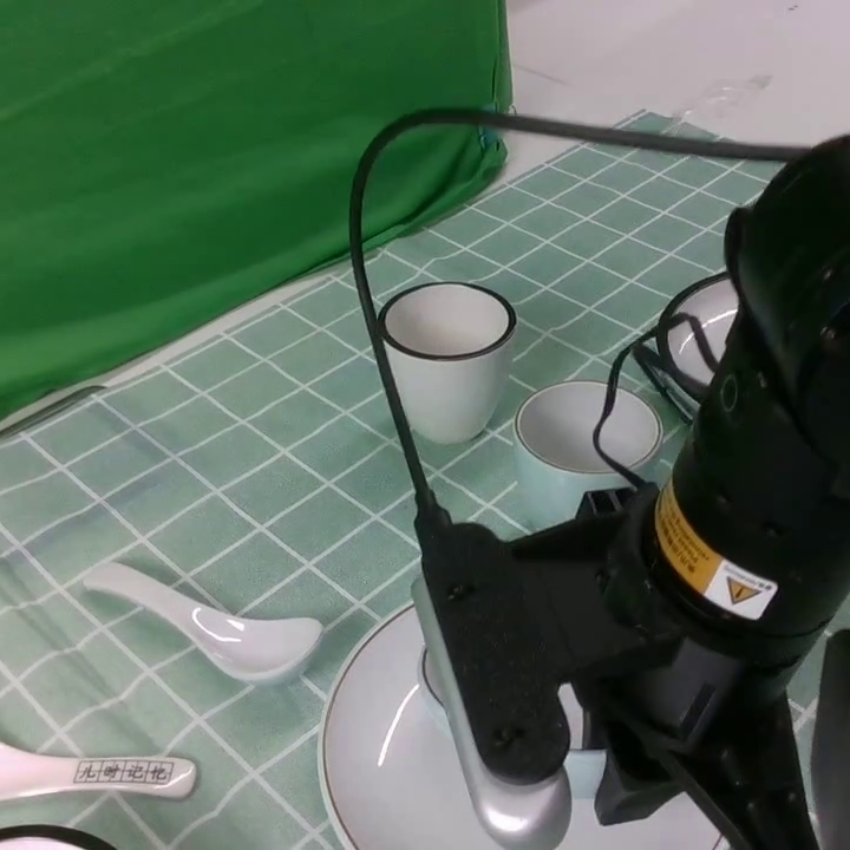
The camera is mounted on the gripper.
Q: teleop here, will the cup located at [445, 322] fit between the pads at 90mm open? Write 1 for yes and 0 for no.
A: 1
Q: Which one is closer up, the plate located at [387, 763] or the cup located at [445, 322]?
A: That's the plate.
